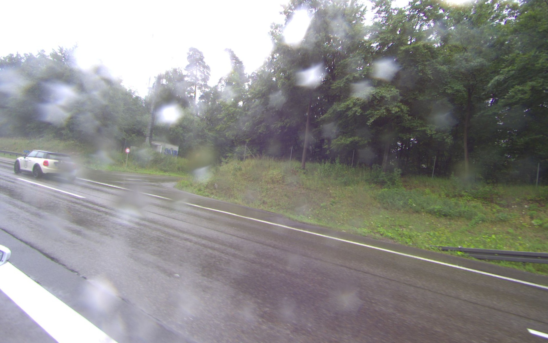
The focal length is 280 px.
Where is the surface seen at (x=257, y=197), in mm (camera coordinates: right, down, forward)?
(-977, 1004, 15621)

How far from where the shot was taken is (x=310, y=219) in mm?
12433

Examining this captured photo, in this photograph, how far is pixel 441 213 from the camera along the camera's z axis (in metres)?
12.3

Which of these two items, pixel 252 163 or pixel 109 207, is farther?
pixel 252 163

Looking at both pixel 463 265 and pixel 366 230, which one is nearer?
pixel 463 265

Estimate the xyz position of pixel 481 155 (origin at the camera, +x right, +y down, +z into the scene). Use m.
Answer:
(13.86, -1.55, 18.94)

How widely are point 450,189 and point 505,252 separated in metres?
6.17

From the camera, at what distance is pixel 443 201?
1317 centimetres

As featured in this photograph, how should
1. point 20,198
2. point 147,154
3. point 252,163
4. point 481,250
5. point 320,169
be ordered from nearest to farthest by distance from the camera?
1. point 20,198
2. point 481,250
3. point 320,169
4. point 252,163
5. point 147,154

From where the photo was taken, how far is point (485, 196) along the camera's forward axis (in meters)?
13.7

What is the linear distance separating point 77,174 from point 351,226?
1371 centimetres

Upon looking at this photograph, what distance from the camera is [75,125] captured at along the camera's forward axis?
33.5 m

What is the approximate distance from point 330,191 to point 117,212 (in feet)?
34.1

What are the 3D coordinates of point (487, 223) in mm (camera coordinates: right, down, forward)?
(8564, 1710, 11382)

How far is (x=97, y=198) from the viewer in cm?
1014

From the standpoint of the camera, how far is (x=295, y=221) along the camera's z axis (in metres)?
12.3

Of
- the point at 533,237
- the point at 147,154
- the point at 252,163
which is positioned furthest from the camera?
the point at 147,154

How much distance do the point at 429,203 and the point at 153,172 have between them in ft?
103

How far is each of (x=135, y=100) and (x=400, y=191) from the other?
2228 inches

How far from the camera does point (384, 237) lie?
10.4m

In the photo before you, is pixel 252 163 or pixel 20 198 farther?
pixel 252 163

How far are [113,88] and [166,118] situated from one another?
10.3 m

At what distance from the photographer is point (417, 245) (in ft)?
32.3
